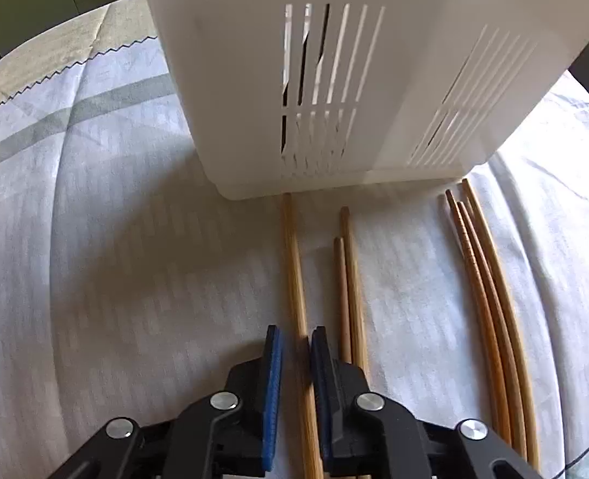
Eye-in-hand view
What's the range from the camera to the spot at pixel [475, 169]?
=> 6.4in.
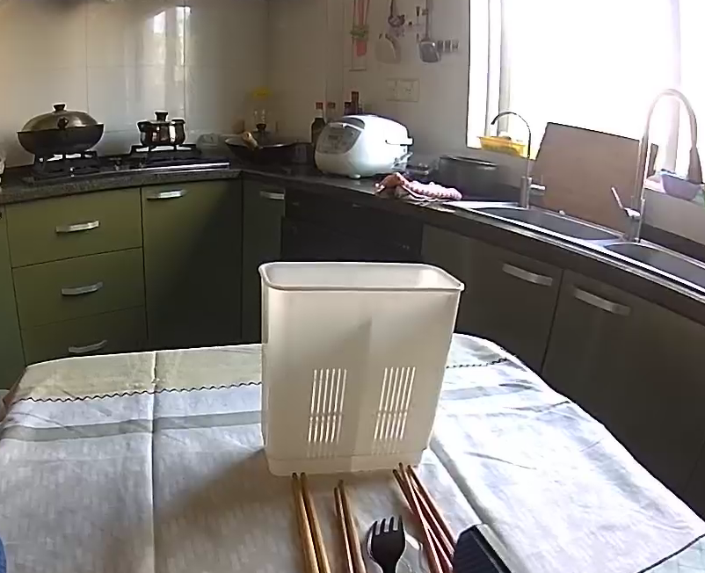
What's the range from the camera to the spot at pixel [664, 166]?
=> 54.7in.
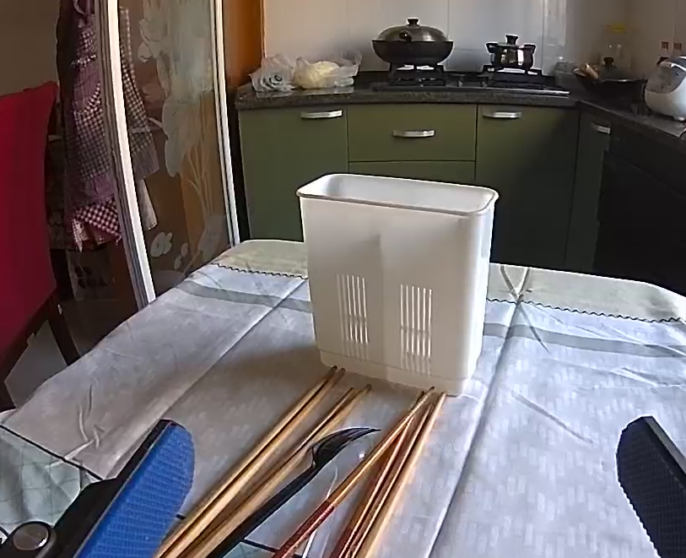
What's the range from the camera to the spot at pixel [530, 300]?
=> 20.9in.
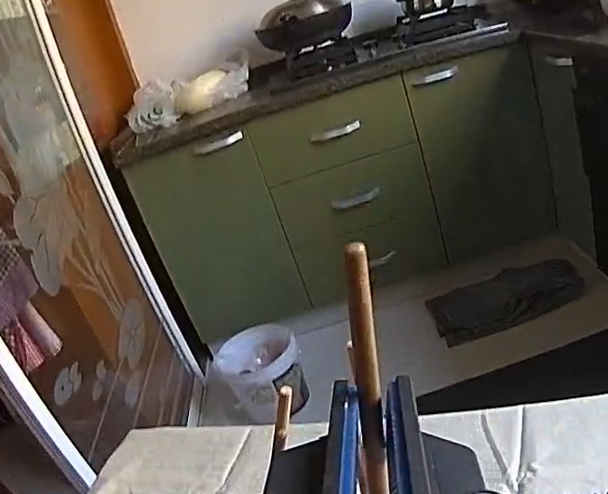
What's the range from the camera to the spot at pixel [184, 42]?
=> 78.6in.
